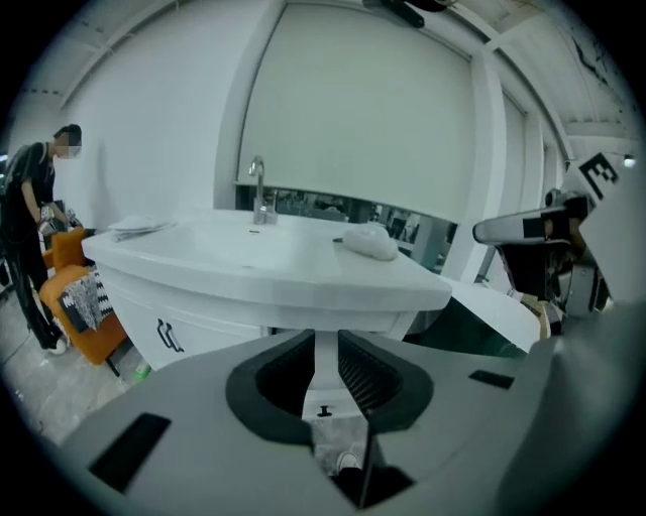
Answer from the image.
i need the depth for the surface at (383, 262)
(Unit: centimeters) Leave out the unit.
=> 41.0
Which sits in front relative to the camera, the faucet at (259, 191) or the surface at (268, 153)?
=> faucet at (259, 191)
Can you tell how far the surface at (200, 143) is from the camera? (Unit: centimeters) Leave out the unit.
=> 49.1
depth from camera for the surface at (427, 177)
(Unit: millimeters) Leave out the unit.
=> 763
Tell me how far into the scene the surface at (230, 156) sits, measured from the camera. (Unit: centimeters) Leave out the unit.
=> 63.6
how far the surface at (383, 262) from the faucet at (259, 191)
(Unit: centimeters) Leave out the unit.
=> 51.5
